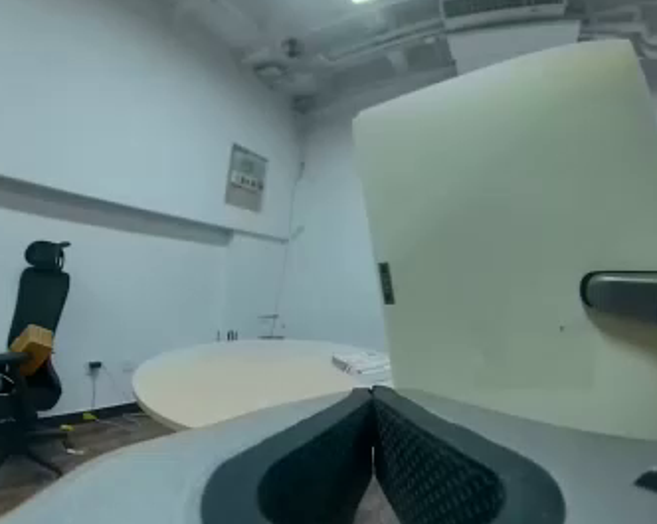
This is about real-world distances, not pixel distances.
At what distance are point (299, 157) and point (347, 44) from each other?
1292 millimetres

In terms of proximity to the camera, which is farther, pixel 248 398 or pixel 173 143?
pixel 173 143

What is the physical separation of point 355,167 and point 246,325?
1815 mm

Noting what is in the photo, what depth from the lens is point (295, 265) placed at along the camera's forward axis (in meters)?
3.028

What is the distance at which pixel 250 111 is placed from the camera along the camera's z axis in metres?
2.559

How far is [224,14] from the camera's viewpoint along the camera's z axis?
1.900 meters

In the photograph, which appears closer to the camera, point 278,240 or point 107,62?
point 107,62

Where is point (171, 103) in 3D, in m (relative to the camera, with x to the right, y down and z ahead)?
(-1.180, -1.141, 1.920)

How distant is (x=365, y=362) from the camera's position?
3.500 feet

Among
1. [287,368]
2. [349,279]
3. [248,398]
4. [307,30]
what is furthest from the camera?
[349,279]

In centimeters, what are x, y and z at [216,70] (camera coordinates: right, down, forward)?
(-98.2, -161.0, 220.0)

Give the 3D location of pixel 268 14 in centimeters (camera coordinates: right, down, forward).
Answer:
(-53.0, -197.8, 195.7)

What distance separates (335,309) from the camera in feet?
9.068

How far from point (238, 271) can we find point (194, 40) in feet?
6.562

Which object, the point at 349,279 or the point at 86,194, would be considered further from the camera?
the point at 349,279

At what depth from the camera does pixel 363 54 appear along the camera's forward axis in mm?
2265

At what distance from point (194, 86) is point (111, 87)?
2.217 ft

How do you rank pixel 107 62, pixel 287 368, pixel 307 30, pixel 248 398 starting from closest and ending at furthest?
pixel 248 398, pixel 287 368, pixel 107 62, pixel 307 30

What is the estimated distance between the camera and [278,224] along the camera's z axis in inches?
116.58

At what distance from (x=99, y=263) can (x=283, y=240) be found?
170.3 centimetres

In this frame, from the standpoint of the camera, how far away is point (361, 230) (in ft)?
8.860

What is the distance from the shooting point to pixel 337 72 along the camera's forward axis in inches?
103.62

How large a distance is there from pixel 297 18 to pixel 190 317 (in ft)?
8.446
